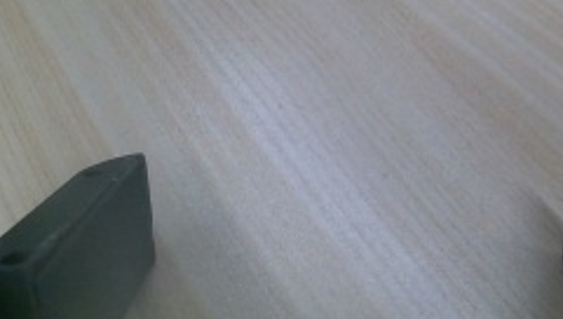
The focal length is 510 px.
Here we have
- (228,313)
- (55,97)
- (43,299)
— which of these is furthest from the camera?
(55,97)

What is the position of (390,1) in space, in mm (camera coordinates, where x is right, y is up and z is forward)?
(29, 42, 134)

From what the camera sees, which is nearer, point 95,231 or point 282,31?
point 95,231

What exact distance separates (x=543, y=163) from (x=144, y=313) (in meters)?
0.090

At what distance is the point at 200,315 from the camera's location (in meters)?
0.099

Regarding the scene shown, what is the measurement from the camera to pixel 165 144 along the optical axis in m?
0.118

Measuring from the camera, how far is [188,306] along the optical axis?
0.100 meters

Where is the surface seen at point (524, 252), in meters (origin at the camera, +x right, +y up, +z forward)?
(0.049, -0.019, 0.101)

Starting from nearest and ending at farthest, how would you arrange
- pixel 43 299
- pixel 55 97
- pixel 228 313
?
1. pixel 43 299
2. pixel 228 313
3. pixel 55 97

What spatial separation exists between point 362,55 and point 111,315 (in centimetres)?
8.2

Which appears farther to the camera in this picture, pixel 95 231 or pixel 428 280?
pixel 428 280

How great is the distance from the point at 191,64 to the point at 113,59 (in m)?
0.020

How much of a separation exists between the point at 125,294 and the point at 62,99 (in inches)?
2.43

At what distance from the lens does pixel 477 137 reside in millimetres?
114

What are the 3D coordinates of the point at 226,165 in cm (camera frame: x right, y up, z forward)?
(-1.2, -0.1, 11.4)

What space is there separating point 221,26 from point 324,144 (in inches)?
1.71

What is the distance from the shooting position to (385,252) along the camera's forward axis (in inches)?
4.04

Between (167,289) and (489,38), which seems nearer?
(167,289)

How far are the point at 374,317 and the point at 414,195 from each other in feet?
0.089

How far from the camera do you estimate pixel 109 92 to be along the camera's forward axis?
0.125 m

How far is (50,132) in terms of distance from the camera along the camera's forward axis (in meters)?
0.121

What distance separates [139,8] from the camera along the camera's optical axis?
0.450ft

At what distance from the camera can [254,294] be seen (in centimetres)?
10.1
